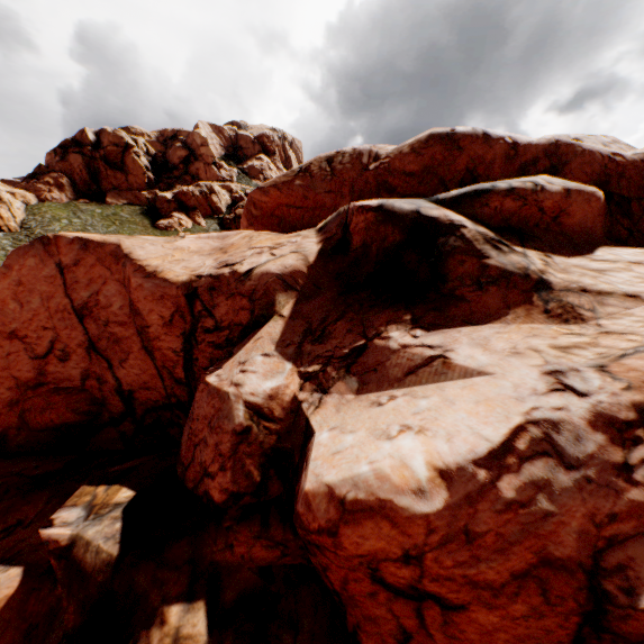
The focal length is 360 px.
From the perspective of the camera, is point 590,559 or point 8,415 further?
point 8,415

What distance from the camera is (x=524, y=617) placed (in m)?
6.18

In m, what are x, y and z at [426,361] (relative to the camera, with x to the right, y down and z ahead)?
(3.11, 1.19, 10.80)

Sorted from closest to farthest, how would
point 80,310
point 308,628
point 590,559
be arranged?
point 590,559
point 308,628
point 80,310

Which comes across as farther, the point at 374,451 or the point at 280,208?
the point at 280,208

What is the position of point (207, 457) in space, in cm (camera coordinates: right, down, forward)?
(-352, 418, 1079)

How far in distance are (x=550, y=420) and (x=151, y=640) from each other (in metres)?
10.3

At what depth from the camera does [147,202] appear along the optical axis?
6131 centimetres

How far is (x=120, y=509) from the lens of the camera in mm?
10525

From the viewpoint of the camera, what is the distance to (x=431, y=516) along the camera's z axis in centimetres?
620

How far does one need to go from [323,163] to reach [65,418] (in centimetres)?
2087

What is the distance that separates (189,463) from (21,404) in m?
13.2

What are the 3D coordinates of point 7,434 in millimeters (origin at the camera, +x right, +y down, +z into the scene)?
(-16578, 5923, 18284)

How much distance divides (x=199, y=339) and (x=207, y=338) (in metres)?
0.55

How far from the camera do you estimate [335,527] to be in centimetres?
684

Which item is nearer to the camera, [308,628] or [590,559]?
[590,559]

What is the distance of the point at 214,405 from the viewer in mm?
11327

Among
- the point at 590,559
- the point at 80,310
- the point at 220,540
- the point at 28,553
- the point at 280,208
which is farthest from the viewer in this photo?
the point at 280,208

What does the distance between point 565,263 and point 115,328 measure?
19.9m

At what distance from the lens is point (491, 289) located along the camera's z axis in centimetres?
1268

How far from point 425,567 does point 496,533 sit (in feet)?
4.65

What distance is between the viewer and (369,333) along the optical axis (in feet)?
42.0

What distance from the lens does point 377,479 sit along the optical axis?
7.03m
